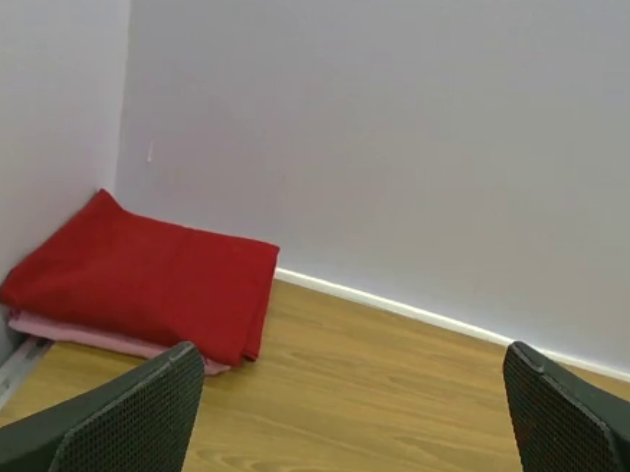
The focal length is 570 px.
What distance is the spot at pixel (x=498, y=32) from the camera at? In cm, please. 64.1 centimeters
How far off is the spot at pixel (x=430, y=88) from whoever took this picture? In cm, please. 68.0 centimeters
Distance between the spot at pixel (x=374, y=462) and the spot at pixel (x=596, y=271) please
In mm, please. 435 millimeters
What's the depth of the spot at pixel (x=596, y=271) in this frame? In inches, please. 29.7 inches
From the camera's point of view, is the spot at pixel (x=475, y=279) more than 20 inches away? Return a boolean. true
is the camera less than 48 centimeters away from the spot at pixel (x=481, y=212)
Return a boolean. false
